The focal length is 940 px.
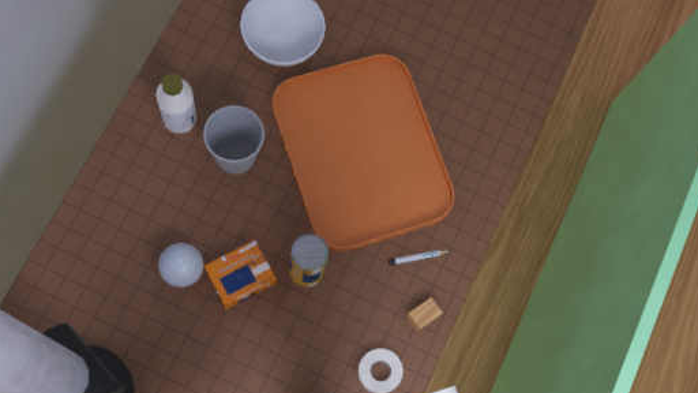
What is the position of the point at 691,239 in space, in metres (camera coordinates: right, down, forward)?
(0.804, 0.101, 2.189)

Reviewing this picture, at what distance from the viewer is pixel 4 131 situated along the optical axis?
63.83 inches

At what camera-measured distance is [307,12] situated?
157.2 centimetres

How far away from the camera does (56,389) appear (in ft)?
3.407

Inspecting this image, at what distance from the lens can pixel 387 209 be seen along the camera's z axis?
4.942ft

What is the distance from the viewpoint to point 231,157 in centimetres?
150.7

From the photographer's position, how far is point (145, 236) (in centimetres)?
146.2

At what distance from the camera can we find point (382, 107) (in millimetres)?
1556

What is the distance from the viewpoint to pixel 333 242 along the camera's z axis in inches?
58.37

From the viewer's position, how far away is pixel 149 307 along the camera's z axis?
1431 mm
